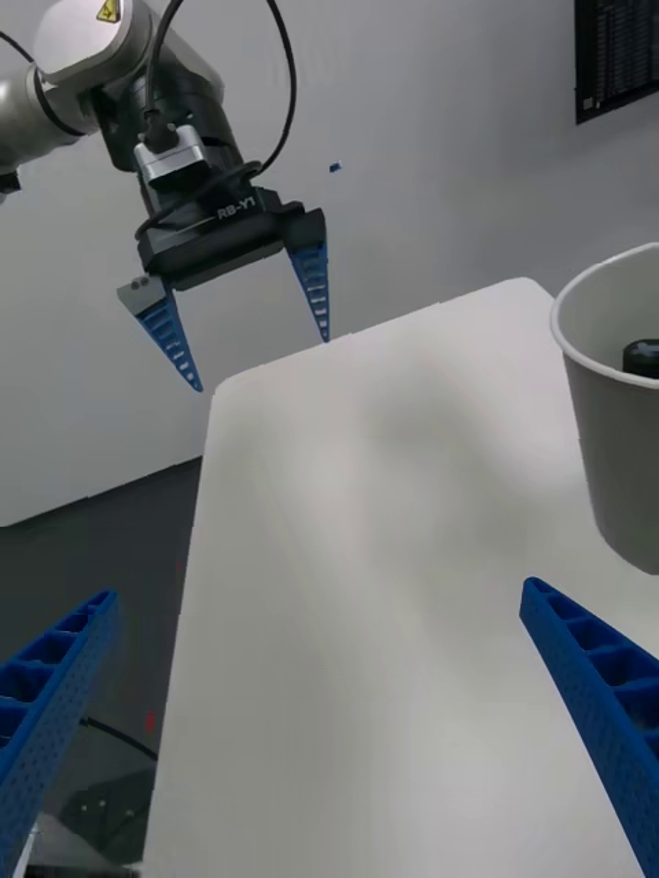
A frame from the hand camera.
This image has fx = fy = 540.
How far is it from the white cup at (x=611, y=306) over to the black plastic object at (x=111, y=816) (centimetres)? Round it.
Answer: 131 cm.
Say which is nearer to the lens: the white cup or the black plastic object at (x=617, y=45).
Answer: The white cup.
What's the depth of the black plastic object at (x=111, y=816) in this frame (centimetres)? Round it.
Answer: 112 cm.
